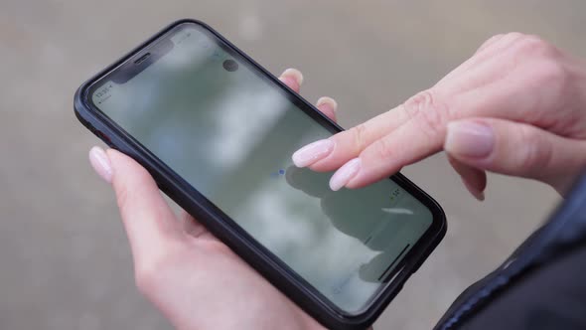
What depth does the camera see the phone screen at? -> Depth: 29.2 cm.
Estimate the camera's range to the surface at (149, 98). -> Around 29.1 cm.
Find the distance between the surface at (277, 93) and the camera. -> Maybe 30.6 cm.
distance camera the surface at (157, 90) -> Roughly 29.4 cm.
